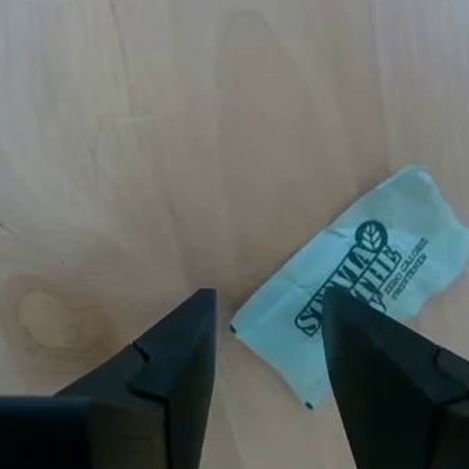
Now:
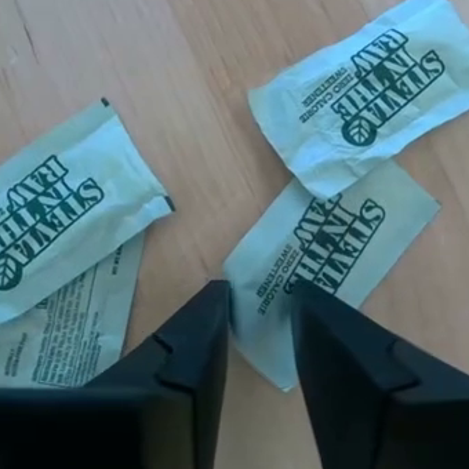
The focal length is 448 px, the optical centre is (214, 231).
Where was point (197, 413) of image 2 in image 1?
on the gripper
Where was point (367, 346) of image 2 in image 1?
on the gripper
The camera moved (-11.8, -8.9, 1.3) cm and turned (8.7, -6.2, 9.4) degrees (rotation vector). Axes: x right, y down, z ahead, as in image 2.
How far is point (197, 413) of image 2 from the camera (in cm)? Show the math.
Same point in image 1: it moves with the camera, so can't triangulate
Estimated depth ≈ 6.2 cm
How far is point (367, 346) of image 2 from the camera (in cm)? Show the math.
Same point in image 1: it moves with the camera, so can't triangulate
Estimated depth ≈ 7.3 cm
